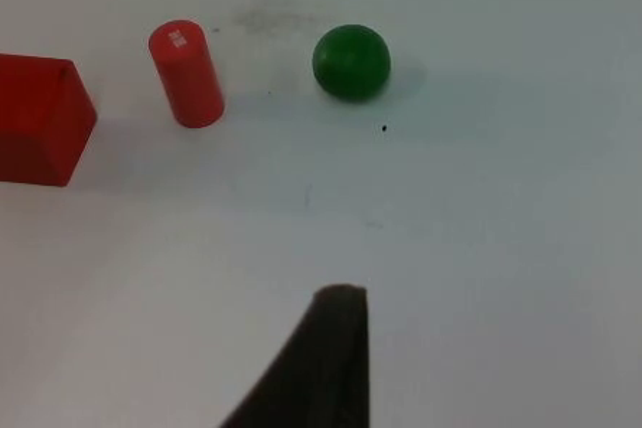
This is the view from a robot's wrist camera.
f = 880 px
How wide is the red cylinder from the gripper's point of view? about 2.9 centimeters
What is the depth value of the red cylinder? about 46.6 centimeters
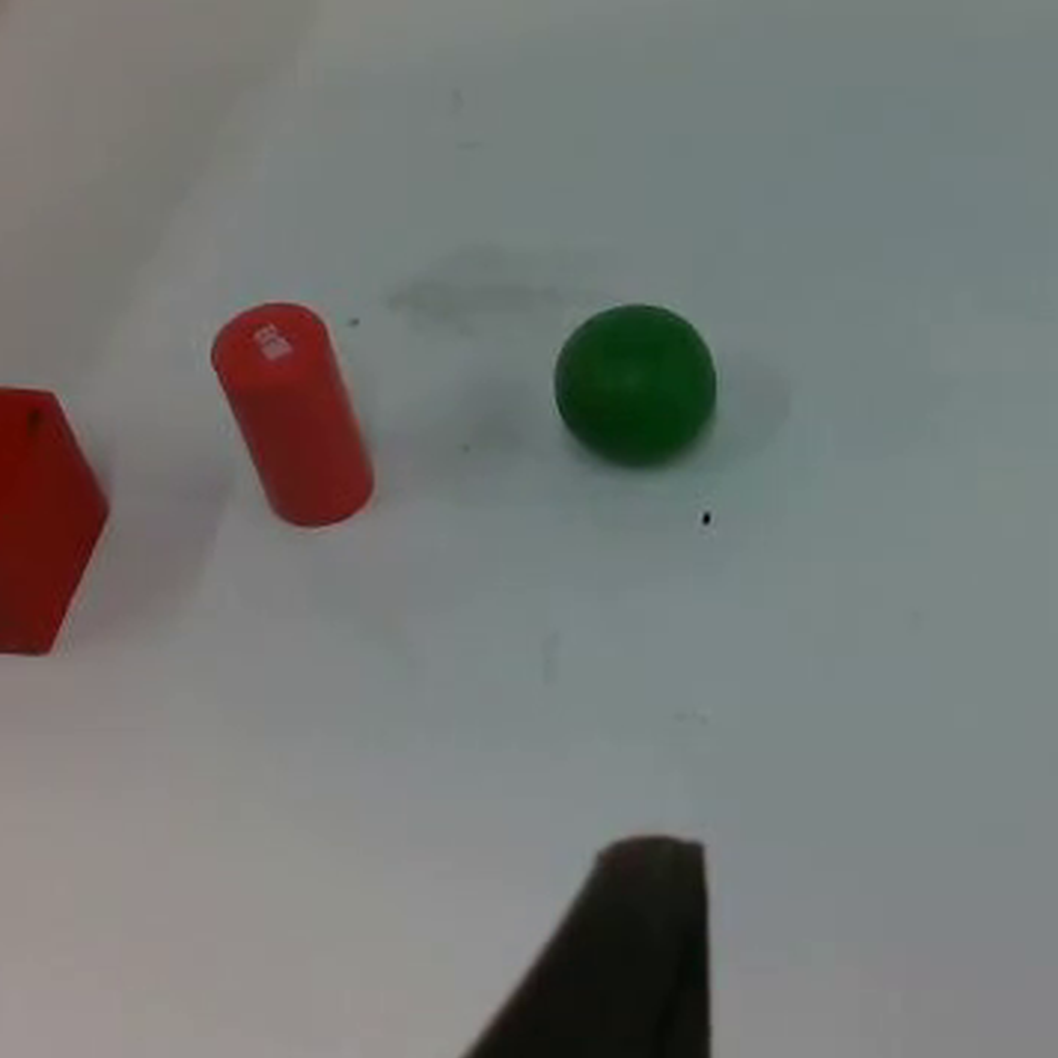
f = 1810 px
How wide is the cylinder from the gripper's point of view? about 2.8 centimeters
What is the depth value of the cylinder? about 46.4 centimeters
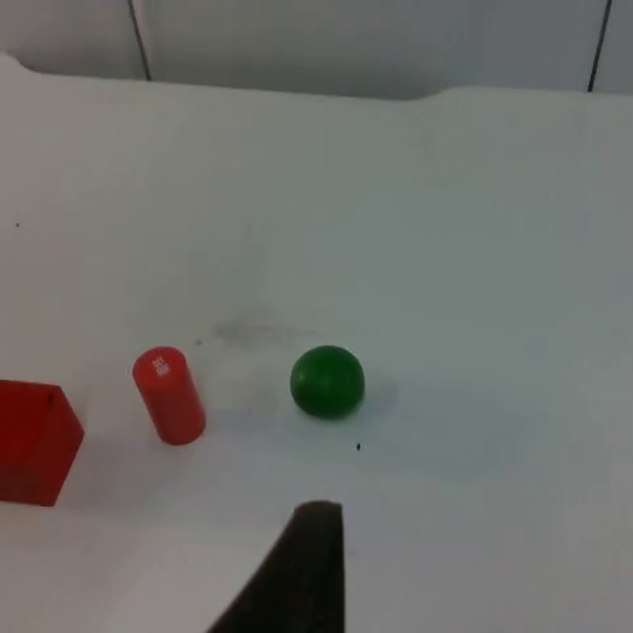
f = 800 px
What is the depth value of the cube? about 42.6 centimeters
